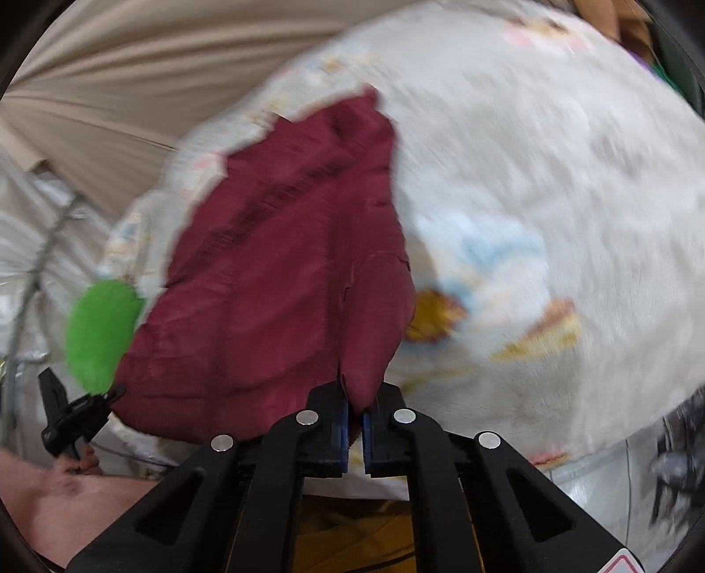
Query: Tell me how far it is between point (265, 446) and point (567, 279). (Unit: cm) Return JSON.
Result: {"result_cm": 20.1}
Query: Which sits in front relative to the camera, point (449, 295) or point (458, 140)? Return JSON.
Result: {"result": "point (449, 295)"}
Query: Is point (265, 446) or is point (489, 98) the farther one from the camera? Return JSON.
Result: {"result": "point (489, 98)"}
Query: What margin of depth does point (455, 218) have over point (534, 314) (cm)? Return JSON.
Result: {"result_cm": 5.6}
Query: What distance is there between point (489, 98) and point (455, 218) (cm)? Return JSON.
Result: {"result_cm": 18.0}
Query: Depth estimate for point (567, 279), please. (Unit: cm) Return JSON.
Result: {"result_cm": 14.9}
